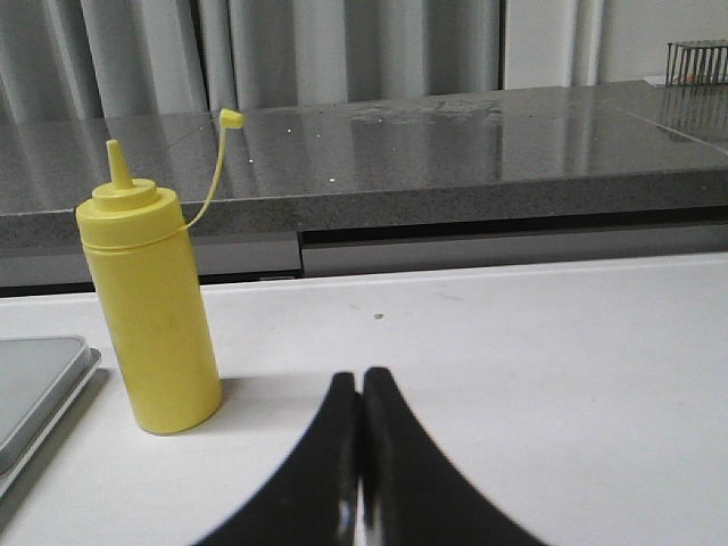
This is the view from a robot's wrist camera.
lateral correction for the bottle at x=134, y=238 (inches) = 5 to the left
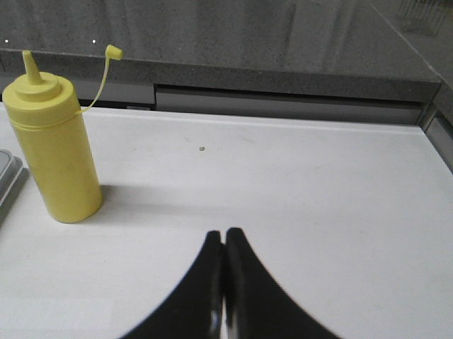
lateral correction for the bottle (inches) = 6 to the left
